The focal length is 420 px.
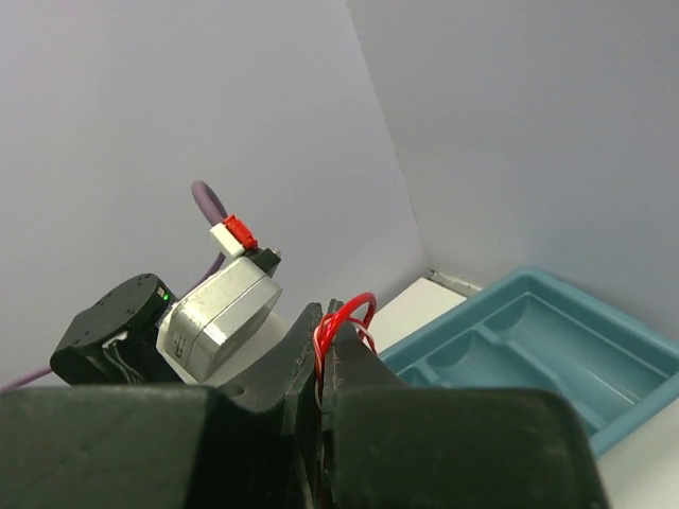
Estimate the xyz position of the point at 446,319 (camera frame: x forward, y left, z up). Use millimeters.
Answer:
(694, -173, -103)

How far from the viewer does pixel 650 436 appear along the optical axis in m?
0.537

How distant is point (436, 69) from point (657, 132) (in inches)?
11.99

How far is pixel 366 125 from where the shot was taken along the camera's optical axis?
0.773 meters

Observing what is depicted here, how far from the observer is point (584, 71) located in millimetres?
464

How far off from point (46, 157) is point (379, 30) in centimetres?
51.4

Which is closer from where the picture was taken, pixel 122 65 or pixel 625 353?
pixel 122 65

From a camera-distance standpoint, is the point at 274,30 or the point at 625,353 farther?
the point at 274,30

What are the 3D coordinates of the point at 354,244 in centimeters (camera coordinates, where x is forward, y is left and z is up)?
(84.4, -2.7, 2.6)

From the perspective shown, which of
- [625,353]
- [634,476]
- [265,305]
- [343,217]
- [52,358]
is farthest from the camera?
[343,217]

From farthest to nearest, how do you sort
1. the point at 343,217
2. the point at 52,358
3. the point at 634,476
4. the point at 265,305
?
the point at 343,217
the point at 634,476
the point at 52,358
the point at 265,305

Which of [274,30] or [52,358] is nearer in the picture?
[52,358]

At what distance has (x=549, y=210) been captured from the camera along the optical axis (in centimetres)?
61.7

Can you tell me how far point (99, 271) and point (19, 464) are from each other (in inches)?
26.02

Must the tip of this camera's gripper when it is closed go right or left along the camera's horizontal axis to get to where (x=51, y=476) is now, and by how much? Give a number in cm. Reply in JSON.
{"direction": "left", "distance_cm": 1.6}

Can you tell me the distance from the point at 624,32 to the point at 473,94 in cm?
21.0

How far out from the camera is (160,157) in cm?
60.2

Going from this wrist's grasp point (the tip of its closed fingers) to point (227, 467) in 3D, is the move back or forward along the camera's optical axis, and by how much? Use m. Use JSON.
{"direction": "back", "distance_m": 0.113}

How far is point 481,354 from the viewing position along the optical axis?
69.8 cm

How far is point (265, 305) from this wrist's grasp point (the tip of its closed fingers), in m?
0.046

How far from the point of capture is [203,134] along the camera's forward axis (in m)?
0.623

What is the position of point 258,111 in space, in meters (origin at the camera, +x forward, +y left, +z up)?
(0.658, 0.131, 0.229)

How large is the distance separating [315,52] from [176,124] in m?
0.253

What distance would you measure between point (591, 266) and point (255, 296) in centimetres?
59.7

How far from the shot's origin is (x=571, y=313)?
2.154 feet

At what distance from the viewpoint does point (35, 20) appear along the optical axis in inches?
18.88

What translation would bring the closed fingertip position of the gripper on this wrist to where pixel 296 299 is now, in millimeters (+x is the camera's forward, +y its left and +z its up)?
(661, 81, -62)
